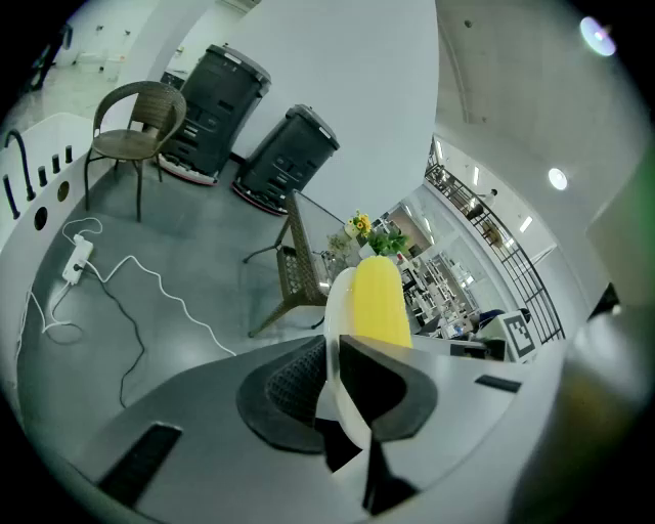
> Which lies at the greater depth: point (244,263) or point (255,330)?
I think point (244,263).
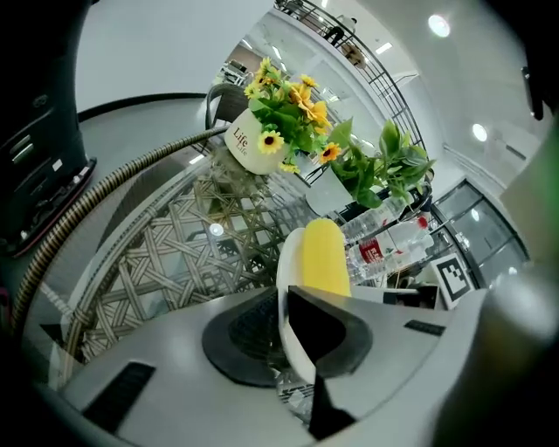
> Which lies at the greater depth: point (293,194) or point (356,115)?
I think point (356,115).
